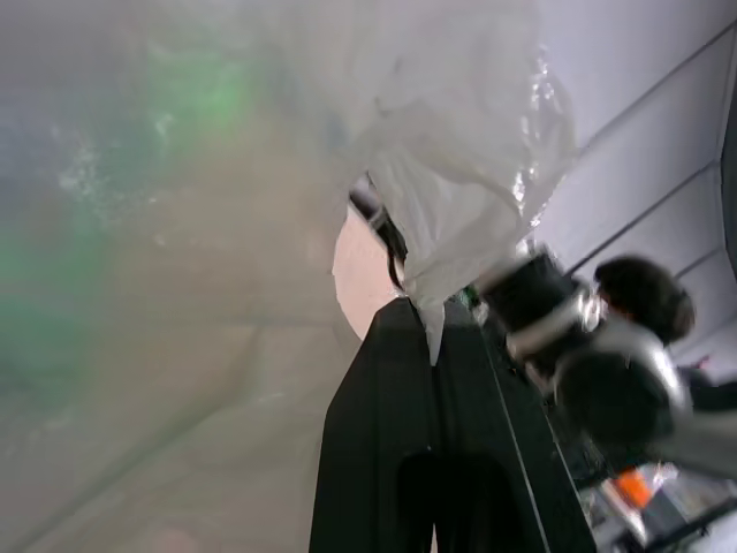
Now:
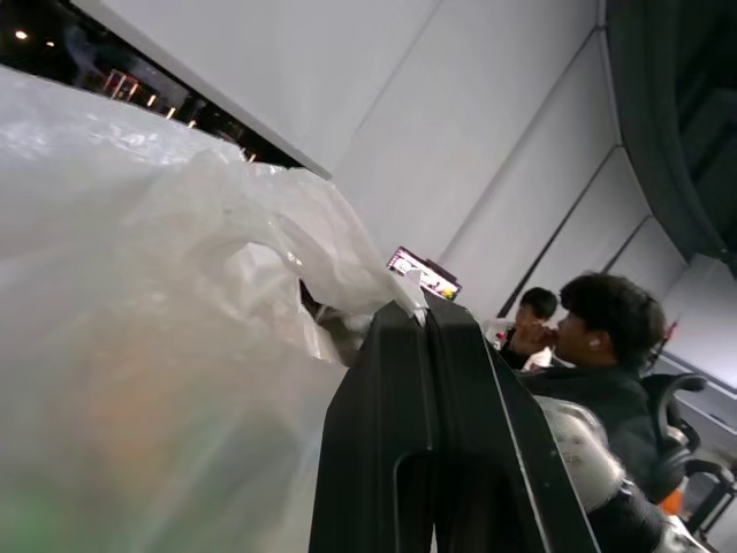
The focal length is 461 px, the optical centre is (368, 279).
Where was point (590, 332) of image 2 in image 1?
[613, 306]
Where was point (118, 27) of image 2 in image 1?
out of view
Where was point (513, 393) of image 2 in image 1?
on the gripper
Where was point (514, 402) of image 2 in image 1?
on the gripper
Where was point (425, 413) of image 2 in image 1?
on the gripper
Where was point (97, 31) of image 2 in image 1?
out of view
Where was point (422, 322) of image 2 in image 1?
on the gripper
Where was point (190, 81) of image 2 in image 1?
out of view
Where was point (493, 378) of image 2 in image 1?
on the gripper
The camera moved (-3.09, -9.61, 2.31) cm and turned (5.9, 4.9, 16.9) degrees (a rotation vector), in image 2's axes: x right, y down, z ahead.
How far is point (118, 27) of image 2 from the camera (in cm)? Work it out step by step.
In image 1: out of view, so can't triangulate
Depth ≈ 86.0 cm
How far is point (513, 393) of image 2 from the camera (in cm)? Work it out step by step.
In image 1: it moves with the camera, so can't triangulate
Depth ≈ 6.7 cm
